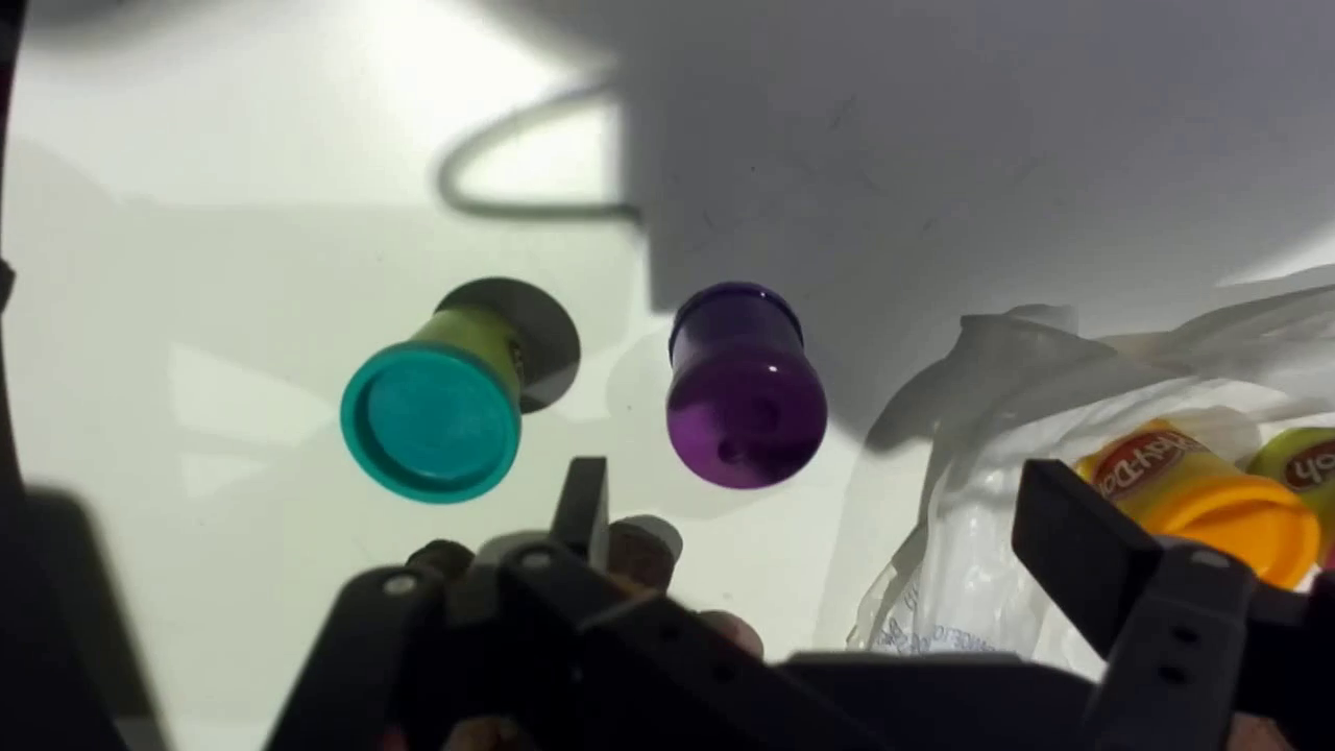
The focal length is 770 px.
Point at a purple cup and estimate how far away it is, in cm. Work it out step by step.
Location: (745, 408)
Opposite edges: (670, 386), (822, 386)
Span in pixels = 822 - 670 = 152 px
Actual span ≈ 4.2 cm
Depth = focal length * actual span / span in pixels = 770 * 4.2 / 152 = 21.3 cm
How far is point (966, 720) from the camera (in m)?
0.086
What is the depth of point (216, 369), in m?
0.274
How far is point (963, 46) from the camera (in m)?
0.221
